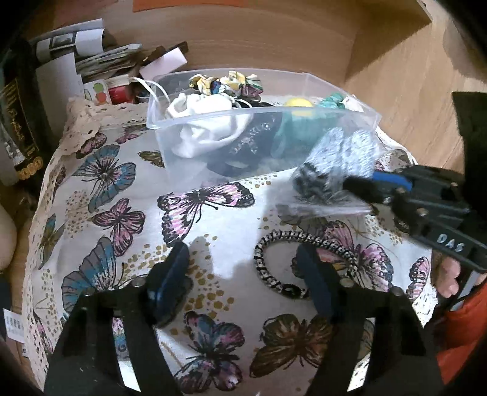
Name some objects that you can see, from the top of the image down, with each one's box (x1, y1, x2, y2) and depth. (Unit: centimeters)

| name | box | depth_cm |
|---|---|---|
| clear plastic bin | [147, 68, 380, 193] | 15.0 |
| teal cloth | [271, 93, 345, 158] | 15.3 |
| white cloth | [166, 93, 252, 158] | 12.1 |
| yellow ball | [284, 97, 314, 107] | 22.0 |
| black and white bracelet | [254, 230, 358, 299] | 10.3 |

